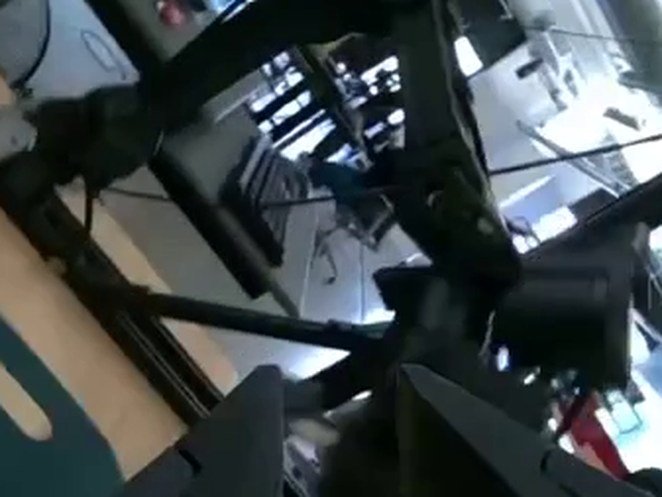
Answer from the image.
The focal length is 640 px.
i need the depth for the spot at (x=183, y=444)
7.3 centimetres

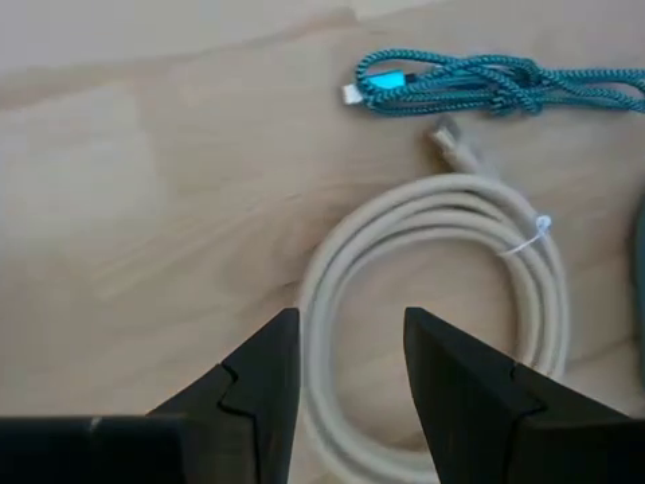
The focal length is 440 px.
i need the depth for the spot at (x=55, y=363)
16.8 centimetres

